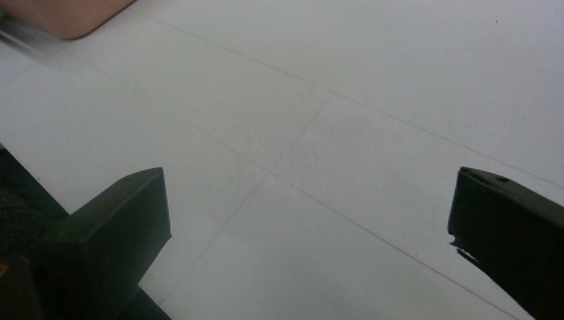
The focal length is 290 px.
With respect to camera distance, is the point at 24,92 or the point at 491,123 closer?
the point at 491,123

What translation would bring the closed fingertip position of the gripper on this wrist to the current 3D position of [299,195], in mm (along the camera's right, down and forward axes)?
(4, 18, 89)

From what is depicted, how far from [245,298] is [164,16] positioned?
12.95 inches

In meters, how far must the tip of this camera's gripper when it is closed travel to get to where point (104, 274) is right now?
0.07

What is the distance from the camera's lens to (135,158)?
0.772 feet

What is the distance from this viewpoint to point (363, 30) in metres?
0.29

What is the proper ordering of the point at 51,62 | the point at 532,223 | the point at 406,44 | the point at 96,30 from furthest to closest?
the point at 96,30
the point at 51,62
the point at 406,44
the point at 532,223

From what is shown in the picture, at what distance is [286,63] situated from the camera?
27.8cm

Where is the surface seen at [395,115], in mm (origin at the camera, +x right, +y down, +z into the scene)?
(91, -35, 230)

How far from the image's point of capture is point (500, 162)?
19.9 centimetres

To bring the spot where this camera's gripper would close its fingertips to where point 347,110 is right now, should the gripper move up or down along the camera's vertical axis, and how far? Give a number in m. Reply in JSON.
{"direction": "up", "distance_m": 0.047}

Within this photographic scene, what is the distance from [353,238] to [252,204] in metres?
0.07

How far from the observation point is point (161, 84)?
0.28m

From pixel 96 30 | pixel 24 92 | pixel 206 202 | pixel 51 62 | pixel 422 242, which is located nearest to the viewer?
pixel 422 242

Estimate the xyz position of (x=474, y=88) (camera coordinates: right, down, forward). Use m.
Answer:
(0.159, -0.059, 0.237)

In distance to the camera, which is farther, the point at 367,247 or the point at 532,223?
the point at 367,247

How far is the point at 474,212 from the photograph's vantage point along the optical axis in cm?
8.2

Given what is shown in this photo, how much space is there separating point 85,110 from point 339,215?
252 millimetres

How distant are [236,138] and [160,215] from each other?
6.01 inches

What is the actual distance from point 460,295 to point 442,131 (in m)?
0.12

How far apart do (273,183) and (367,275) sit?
0.282ft

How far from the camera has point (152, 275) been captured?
0.18m

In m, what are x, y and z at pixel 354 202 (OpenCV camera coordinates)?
(0.049, 0.028, 0.195)

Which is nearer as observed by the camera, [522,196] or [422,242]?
[522,196]

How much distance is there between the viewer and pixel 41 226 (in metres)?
0.20

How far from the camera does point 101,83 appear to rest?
0.29m

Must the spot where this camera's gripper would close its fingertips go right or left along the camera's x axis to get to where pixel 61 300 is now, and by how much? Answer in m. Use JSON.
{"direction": "left", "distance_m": 0.051}
